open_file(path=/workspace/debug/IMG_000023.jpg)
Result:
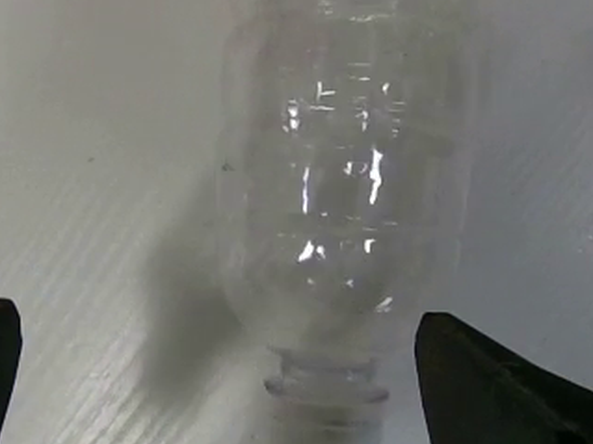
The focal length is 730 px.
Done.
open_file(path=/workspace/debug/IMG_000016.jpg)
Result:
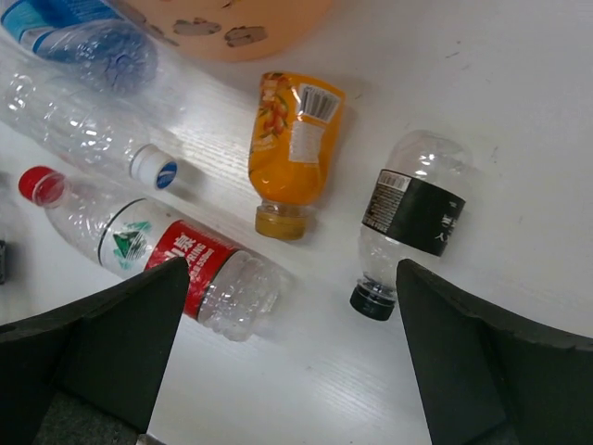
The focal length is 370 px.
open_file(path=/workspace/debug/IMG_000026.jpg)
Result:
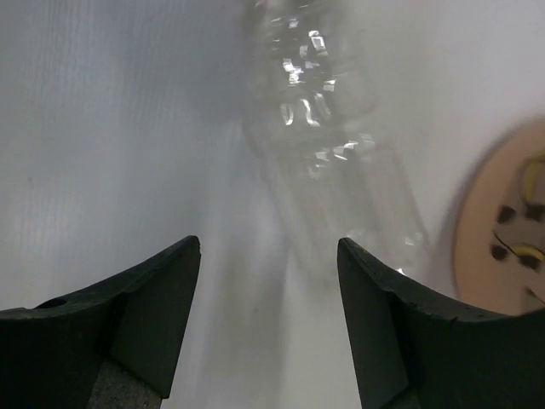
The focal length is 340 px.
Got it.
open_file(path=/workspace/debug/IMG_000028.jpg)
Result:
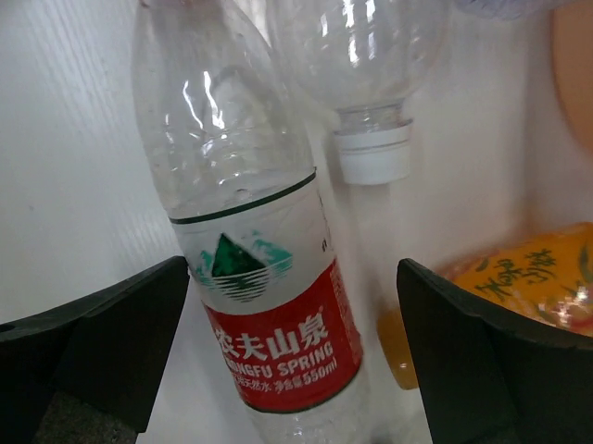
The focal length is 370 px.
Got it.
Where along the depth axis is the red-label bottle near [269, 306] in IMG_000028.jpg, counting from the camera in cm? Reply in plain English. The camera's distance to the red-label bottle near [269, 306] in IMG_000028.jpg comes out to 13.3 centimeters.
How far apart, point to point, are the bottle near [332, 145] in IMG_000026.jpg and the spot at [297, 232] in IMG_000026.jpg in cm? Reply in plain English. The direct distance between the bottle near [332, 145] in IMG_000026.jpg and the spot at [297, 232] in IMG_000026.jpg works out to 6.0 centimeters.
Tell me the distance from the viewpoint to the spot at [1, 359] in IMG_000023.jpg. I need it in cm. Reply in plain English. Seen from the camera, the spot at [1, 359] in IMG_000023.jpg lies at a depth of 13.8 centimeters.
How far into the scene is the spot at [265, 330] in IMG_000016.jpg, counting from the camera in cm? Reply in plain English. The depth of the spot at [265, 330] in IMG_000016.jpg is 30.5 centimeters.
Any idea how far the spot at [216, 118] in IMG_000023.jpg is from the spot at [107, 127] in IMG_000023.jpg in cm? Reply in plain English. The spot at [216, 118] in IMG_000023.jpg and the spot at [107, 127] in IMG_000023.jpg sit about 3.5 centimeters from each other.
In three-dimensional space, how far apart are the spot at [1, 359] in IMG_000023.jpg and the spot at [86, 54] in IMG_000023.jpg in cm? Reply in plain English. The 3D distance between the spot at [1, 359] in IMG_000023.jpg and the spot at [86, 54] in IMG_000023.jpg comes to 12.1 centimeters.
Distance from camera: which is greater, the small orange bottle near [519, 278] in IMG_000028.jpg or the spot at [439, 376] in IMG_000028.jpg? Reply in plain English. Seen from the camera, of the small orange bottle near [519, 278] in IMG_000028.jpg and the spot at [439, 376] in IMG_000028.jpg the further one is the small orange bottle near [519, 278] in IMG_000028.jpg.
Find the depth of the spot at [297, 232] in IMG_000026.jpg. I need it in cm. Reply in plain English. The spot at [297, 232] in IMG_000026.jpg sits 21.6 centimeters from the camera.
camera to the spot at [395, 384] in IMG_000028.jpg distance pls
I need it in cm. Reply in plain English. The z-distance from the camera to the spot at [395, 384] in IMG_000028.jpg is 22.5 centimeters.
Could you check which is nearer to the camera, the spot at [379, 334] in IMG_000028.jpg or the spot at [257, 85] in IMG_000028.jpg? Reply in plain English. Depth-wise, of the spot at [379, 334] in IMG_000028.jpg and the spot at [257, 85] in IMG_000028.jpg, the nearer is the spot at [257, 85] in IMG_000028.jpg.
